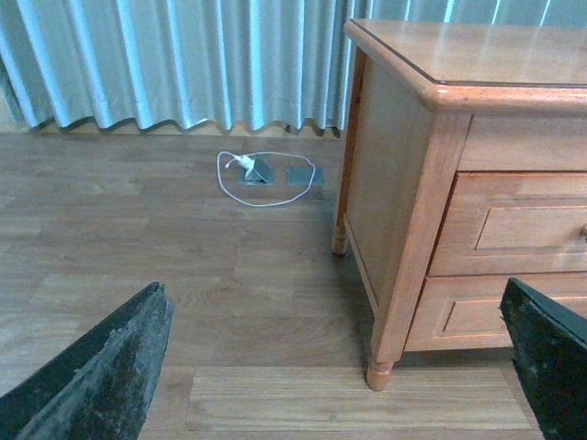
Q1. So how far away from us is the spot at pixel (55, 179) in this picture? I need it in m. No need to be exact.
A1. Approx. 1.23 m.

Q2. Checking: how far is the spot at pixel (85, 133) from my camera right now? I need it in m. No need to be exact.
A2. Approx. 1.53 m.

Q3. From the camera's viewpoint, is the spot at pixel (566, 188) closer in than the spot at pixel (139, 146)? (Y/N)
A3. Y.

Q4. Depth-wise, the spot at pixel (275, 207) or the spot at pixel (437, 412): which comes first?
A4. The spot at pixel (437, 412).

